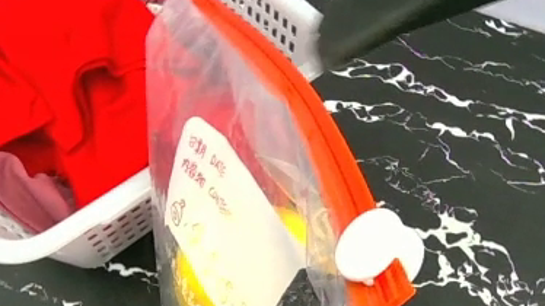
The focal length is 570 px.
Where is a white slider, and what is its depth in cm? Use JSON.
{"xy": [376, 249], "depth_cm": 10.9}
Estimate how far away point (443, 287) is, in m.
0.407
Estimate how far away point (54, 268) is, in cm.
41.0
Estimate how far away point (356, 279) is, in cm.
11.0
